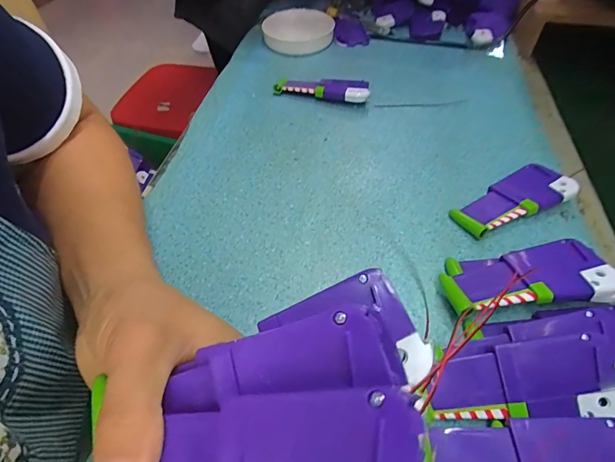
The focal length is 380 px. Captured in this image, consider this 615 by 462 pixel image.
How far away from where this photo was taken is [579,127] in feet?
2.647

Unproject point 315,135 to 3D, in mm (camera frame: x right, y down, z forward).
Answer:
(9, -110, 438)

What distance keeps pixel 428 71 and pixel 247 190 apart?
363 millimetres

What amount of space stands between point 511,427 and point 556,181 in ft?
0.811

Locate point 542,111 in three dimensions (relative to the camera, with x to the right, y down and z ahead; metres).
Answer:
(0.297, -0.151, 0.481)

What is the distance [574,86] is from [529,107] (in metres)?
0.344

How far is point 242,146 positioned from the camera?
424 millimetres

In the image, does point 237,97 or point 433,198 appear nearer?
point 433,198

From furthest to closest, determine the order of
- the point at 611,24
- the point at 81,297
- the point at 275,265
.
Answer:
the point at 611,24 > the point at 275,265 > the point at 81,297

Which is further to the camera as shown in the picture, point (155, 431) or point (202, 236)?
point (202, 236)

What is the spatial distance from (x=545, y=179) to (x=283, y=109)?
300 mm

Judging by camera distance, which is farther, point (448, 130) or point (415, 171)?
point (448, 130)

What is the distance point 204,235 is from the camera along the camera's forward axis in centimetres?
33.7

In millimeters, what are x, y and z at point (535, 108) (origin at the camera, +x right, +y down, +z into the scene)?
(294, -157, 490)

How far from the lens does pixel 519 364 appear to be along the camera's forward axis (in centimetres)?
22.9

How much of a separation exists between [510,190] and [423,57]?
33.0 cm

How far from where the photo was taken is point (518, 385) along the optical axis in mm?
227

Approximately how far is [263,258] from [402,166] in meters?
0.183

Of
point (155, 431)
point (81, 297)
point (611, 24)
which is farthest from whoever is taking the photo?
point (611, 24)

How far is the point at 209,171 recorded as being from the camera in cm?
39.5

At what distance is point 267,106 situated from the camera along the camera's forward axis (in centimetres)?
47.8

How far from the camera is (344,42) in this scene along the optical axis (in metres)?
0.599

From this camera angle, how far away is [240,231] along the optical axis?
34.0 centimetres
